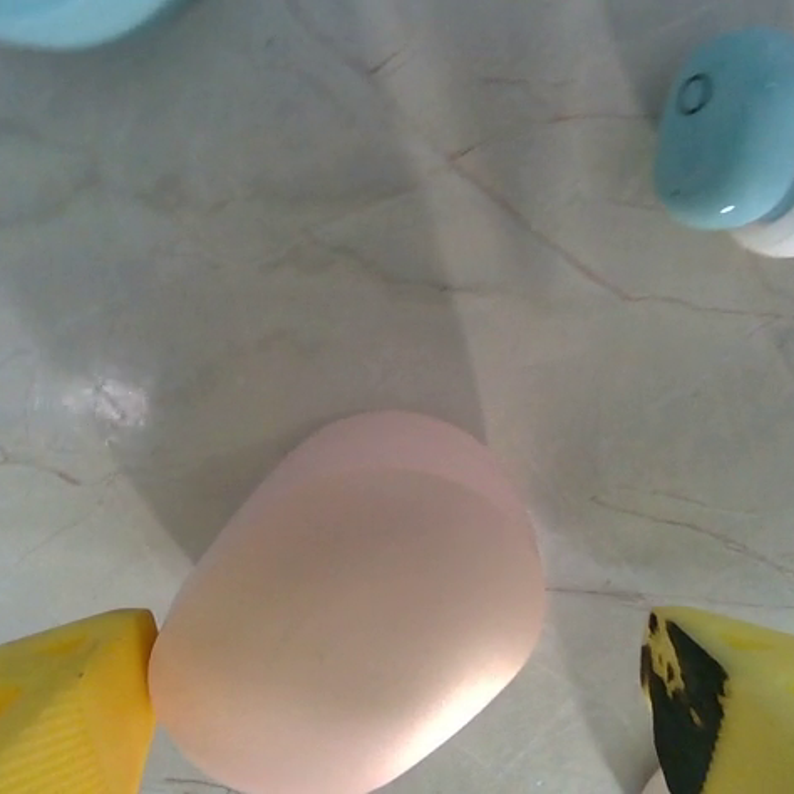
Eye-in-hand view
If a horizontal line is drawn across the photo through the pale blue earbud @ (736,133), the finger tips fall below it.
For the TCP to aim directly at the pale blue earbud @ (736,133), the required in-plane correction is 0.036 m right and 0.067 m up.
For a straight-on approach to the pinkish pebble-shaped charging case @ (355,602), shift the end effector 0.006 m left and 0.013 m up.
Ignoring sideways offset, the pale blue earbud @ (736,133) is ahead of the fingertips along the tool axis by 0.009 m.
